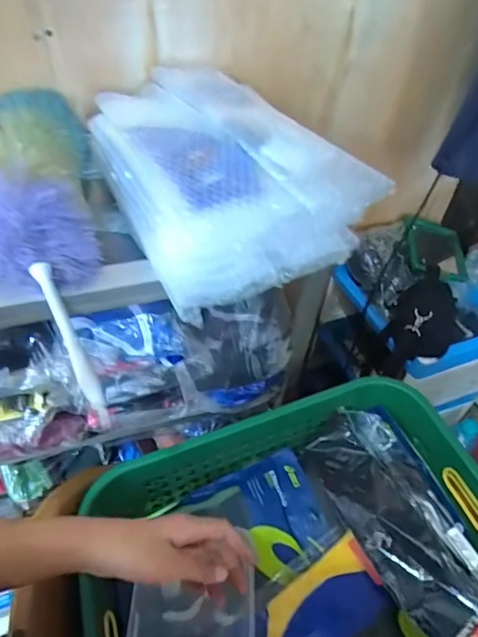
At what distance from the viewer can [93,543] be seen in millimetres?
338

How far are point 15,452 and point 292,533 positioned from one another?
0.434 meters

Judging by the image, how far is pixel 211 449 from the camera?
27.41 inches

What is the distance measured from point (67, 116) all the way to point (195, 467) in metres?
0.558

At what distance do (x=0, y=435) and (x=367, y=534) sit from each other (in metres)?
0.547

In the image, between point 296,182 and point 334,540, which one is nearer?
point 296,182

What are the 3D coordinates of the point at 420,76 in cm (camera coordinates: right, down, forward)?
(35.6, -47.5, 85.7)

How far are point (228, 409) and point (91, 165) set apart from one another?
0.460 m

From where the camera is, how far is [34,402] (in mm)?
634

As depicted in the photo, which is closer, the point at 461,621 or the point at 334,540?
the point at 461,621

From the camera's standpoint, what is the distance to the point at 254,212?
0.461 metres

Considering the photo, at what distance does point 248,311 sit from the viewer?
0.690 m

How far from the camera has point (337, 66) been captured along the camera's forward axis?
74.8 cm

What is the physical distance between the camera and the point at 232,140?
0.530 metres

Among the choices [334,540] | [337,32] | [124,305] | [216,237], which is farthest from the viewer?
[337,32]

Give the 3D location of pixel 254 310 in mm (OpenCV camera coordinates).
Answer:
(24, -13, 691)

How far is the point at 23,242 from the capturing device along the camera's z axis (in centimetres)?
46.0

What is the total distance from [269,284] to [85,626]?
17.86 inches

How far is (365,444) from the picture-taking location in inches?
28.91

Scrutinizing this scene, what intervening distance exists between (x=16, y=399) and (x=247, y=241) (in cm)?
41.7

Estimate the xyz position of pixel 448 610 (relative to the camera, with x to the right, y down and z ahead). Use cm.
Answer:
(26.4, 36.7, 54.9)

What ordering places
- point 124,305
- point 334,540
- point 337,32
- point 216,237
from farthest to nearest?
point 337,32
point 334,540
point 124,305
point 216,237
